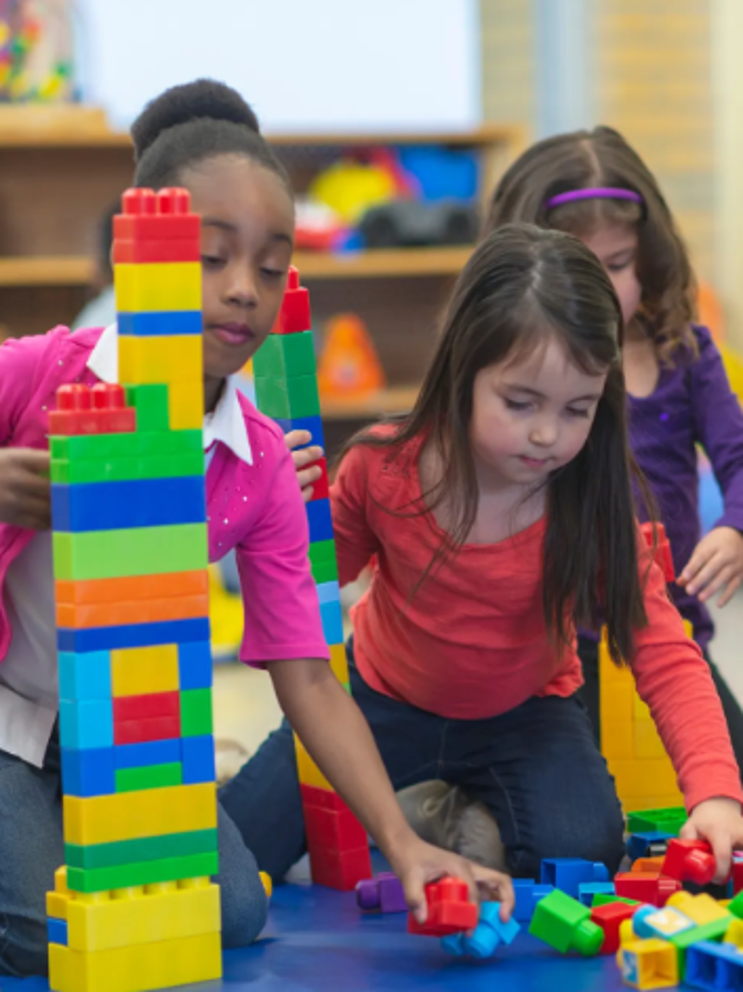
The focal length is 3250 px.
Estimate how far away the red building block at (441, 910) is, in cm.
235.7
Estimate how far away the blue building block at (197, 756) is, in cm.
237.1
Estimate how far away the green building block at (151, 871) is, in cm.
234.1
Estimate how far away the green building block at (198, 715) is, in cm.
236.7
